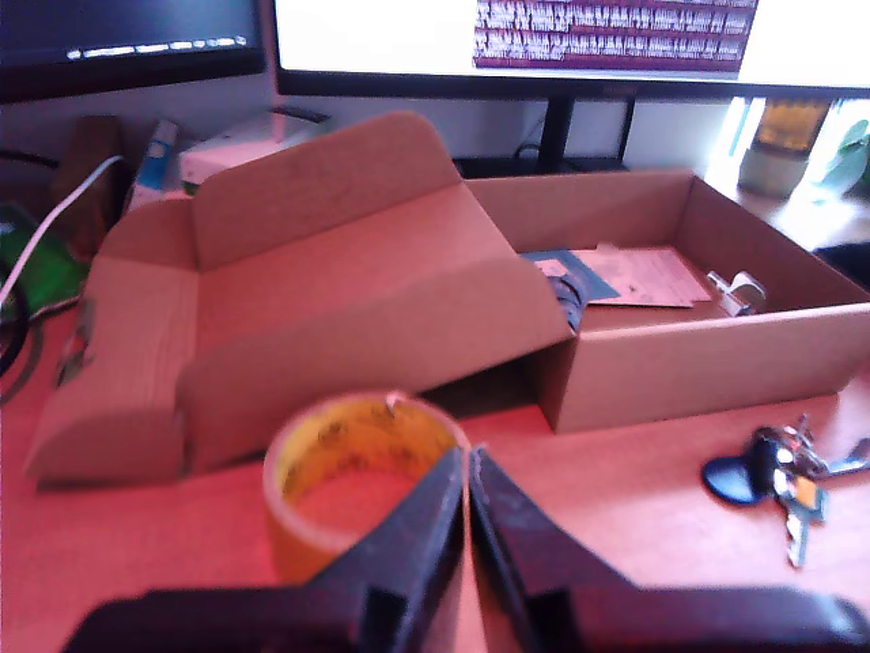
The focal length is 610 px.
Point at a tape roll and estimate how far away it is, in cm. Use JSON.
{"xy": [351, 434], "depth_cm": 28.9}
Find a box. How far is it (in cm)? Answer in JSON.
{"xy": [639, 366], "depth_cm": 32.4}
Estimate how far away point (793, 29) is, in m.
0.510
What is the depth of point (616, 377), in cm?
32.4
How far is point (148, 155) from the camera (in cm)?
48.4
